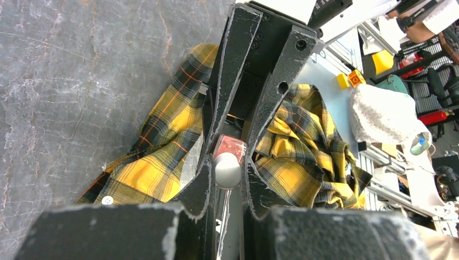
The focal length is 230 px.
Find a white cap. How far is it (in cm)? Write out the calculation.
Pixel: (227, 163)
Opposite edges: (215, 170), (240, 170)
Apparent span = 240 - 215 = 25 px
True span ≈ 1.3 cm
Distance = focal length × true span / apparent span = 230 × 1.3 / 25 = 12.0 cm
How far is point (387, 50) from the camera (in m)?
1.238
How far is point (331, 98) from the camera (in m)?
0.738
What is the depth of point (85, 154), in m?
0.323
